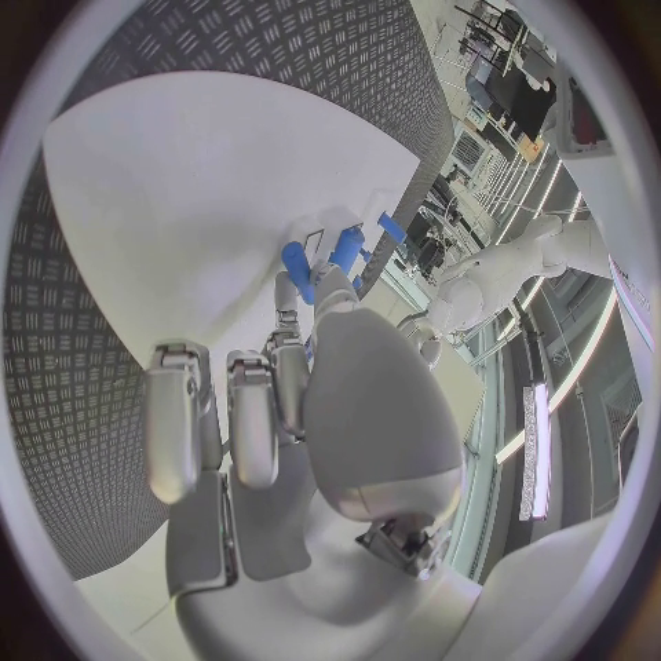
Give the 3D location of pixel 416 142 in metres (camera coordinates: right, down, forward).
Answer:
(0.128, -0.207, 0.186)

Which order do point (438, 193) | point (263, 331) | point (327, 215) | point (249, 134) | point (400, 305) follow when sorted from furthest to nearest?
point (400, 305), point (438, 193), point (263, 331), point (327, 215), point (249, 134)

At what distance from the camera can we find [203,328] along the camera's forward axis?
0.336ft

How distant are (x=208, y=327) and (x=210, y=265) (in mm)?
39

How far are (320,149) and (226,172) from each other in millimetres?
59

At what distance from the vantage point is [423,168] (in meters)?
0.288

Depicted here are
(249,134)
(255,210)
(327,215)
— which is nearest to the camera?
(249,134)

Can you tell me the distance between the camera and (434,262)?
5.162ft

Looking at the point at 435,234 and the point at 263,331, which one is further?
the point at 435,234

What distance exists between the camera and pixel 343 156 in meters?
0.108

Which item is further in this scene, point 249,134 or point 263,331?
point 263,331

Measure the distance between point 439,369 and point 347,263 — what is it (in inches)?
49.59

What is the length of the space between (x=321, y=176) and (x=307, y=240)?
3.6cm

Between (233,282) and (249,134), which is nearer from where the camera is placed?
(249,134)

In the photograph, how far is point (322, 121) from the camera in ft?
0.253

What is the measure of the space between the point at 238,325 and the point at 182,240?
79 mm

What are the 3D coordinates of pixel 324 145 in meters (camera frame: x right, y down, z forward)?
(0.000, -0.088, 0.090)

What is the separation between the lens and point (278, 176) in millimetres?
82

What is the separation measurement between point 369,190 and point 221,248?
157mm

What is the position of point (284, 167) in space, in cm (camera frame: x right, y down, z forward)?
(-2.0, -6.8, 8.1)

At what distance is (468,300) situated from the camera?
0.298 meters

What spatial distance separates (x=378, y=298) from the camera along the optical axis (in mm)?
1285

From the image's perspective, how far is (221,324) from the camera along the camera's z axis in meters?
0.116
